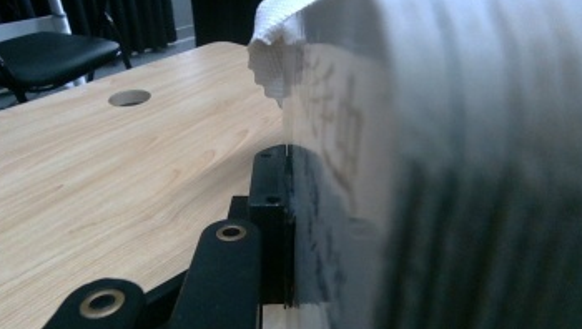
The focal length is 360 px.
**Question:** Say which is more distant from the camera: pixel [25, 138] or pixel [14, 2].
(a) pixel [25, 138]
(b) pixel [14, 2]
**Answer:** (b)

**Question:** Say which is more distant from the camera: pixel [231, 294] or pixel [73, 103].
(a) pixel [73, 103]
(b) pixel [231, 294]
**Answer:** (a)

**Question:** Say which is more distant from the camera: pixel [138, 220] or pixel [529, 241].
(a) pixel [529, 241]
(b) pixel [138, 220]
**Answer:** (b)

